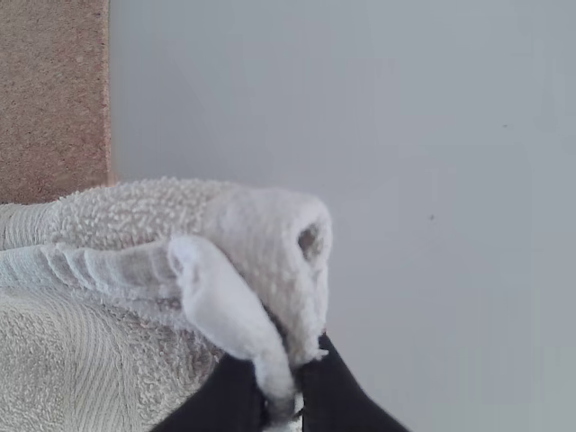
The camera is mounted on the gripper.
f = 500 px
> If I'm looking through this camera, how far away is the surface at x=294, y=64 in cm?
12.6 cm
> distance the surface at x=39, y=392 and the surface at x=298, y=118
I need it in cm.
11.0 cm
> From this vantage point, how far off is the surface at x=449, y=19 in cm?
11.4 cm
